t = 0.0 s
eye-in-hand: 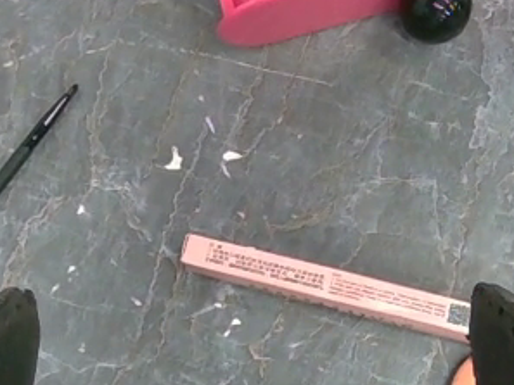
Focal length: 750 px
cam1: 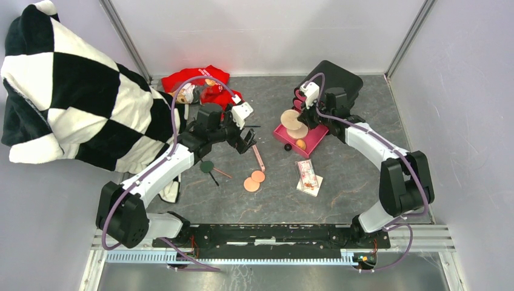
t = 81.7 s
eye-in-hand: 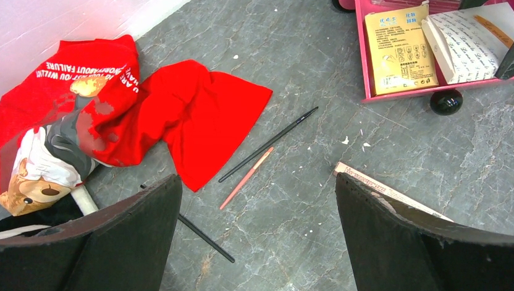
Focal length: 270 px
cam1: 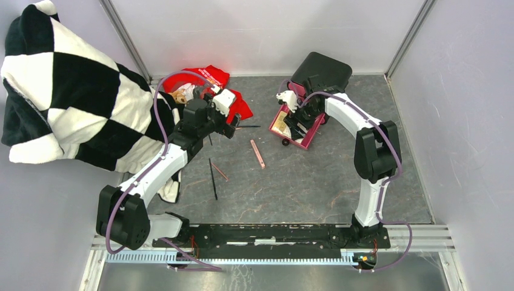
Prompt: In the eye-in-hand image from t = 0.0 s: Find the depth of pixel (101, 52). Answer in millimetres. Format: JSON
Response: {"value_mm": 346}

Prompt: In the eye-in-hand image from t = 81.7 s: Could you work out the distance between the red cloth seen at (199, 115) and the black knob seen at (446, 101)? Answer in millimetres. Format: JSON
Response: {"value_mm": 299}

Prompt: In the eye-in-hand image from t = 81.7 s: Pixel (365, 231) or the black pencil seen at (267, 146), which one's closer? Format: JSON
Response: {"value": "pixel (365, 231)"}

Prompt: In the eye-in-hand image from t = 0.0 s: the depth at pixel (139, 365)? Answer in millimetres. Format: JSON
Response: {"value_mm": 314}

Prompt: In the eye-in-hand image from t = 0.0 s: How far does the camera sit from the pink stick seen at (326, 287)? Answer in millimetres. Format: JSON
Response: {"value_mm": 296}

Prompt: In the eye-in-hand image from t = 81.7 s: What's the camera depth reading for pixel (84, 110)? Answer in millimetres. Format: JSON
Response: {"value_mm": 300}

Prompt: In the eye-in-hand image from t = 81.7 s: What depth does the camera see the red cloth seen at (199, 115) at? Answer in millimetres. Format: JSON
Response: {"value_mm": 379}

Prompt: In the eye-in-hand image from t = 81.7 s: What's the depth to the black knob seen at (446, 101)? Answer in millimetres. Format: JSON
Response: {"value_mm": 277}

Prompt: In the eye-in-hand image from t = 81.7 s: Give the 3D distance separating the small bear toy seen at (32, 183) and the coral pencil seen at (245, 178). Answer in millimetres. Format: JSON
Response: {"value_mm": 263}

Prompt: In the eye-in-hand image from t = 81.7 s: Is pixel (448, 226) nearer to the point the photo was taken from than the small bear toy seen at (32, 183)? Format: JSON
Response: {"value": true}

